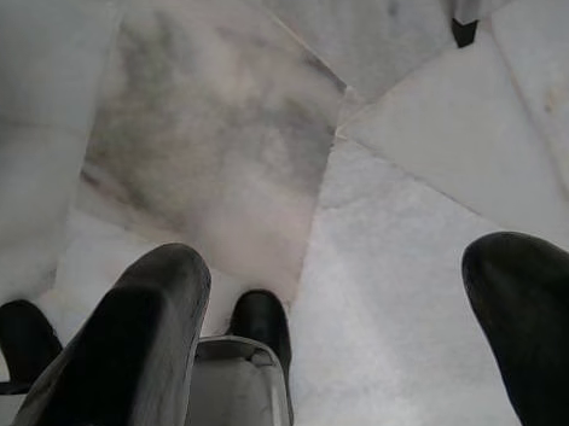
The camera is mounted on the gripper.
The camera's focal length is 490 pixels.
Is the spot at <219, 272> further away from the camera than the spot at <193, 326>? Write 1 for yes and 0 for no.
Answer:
1
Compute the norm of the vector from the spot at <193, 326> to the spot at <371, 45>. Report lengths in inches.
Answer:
Roughly 23.4 inches.
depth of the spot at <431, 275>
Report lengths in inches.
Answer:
Around 24.9 inches.
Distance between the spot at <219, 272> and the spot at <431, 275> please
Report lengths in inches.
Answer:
~10.7 inches
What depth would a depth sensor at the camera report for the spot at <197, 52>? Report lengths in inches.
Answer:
Around 24.0 inches.
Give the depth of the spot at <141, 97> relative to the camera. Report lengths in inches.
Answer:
The spot at <141, 97> sits about 23.8 inches away.
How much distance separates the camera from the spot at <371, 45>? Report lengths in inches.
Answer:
It's about 24.5 inches away.
